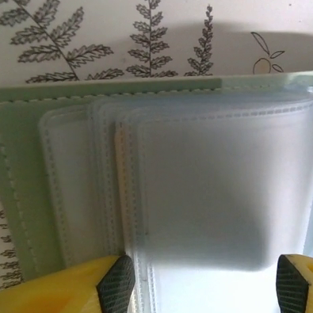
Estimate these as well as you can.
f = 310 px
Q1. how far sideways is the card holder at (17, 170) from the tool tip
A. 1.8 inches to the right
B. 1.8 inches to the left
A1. B

